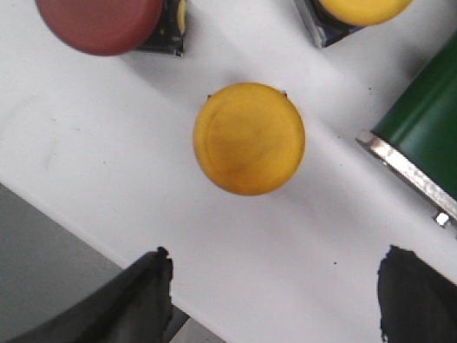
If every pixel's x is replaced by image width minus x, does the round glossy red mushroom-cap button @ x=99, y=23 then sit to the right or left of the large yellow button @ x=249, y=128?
Right.

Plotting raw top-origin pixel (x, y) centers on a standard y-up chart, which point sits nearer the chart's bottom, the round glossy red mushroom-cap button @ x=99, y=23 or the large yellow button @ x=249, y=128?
The round glossy red mushroom-cap button.

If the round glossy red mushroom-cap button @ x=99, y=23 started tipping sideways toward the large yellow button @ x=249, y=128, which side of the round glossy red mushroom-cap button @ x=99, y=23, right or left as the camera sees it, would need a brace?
Right.

